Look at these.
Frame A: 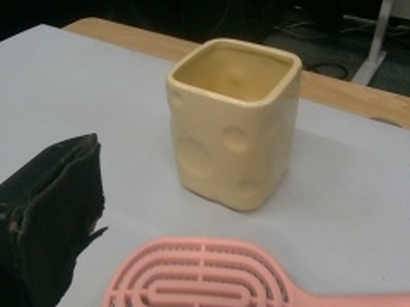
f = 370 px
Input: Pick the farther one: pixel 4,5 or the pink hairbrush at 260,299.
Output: Pixel 4,5.
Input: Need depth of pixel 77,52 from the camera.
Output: 535 mm.
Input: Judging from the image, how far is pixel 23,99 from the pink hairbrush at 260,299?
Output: 368 mm.
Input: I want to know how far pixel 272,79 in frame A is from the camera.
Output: 297 mm.
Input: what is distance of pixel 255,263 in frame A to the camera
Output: 237 mm.
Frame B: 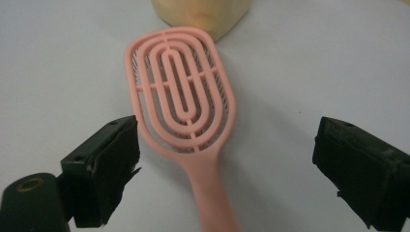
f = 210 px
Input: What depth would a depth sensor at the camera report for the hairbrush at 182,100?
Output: 159 mm.
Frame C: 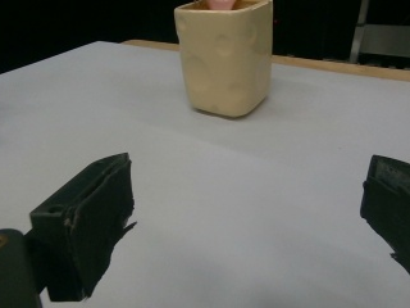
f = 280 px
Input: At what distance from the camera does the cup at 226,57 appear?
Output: 264 mm.
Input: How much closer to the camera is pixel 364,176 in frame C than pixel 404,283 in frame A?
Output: 37 mm.
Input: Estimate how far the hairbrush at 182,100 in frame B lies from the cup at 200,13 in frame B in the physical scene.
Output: 71 mm.
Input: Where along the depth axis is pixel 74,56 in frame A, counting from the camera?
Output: 524 mm.
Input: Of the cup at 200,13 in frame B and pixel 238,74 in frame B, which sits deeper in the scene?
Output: Pixel 238,74 in frame B.
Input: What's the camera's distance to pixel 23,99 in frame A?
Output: 447 mm.
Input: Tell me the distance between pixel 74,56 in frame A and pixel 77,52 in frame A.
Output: 16 mm.
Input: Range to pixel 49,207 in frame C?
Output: 64 mm.
